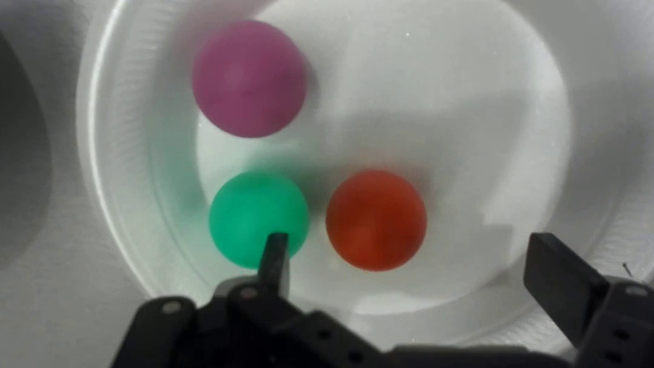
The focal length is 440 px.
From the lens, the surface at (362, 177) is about 18cm away.
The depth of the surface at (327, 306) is 23cm.
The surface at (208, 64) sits 15cm from the camera.
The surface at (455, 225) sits 21cm from the camera.
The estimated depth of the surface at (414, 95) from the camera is 18cm.
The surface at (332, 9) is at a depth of 17cm.
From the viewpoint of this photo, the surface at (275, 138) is 19cm away.
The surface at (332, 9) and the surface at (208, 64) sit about 5cm from each other.
